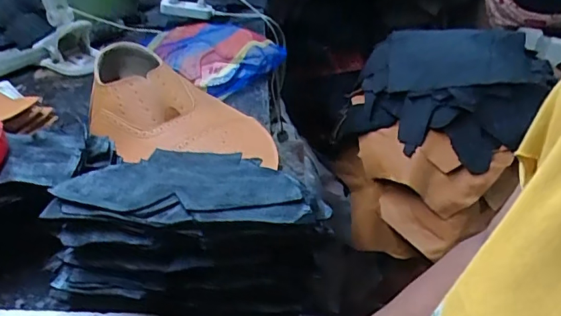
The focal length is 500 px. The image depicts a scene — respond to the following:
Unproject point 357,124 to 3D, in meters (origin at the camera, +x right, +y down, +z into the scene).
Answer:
(0.161, -0.070, 1.038)

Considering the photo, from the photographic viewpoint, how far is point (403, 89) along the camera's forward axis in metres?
1.009

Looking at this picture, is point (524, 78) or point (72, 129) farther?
point (524, 78)

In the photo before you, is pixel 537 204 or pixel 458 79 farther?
pixel 458 79

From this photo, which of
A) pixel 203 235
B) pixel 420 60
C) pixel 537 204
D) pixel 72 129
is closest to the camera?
pixel 537 204

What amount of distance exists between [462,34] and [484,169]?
0.286 metres

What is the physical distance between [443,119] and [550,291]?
841mm

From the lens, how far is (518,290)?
0.552ft

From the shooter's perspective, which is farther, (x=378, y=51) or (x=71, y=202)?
(x=378, y=51)

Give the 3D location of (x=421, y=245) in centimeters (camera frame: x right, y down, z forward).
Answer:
(27.7, 17.1, 97.9)

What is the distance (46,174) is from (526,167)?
0.378 m

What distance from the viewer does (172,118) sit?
61.8 centimetres

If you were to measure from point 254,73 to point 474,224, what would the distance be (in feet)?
1.747

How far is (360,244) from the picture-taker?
43.10 inches

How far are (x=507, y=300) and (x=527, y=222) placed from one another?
0.092 feet

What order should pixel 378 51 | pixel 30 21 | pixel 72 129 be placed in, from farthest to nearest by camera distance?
pixel 378 51
pixel 30 21
pixel 72 129

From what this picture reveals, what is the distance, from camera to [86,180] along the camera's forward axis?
0.408 metres

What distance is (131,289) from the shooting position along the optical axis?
385 millimetres

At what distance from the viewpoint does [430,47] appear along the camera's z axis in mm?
1009

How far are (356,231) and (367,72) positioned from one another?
0.354 metres

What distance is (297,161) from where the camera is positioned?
51.21 inches

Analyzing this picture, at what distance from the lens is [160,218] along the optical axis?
14.26 inches

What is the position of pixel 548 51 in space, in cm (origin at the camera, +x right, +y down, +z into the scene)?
(69.5, -27.7, 129.6)
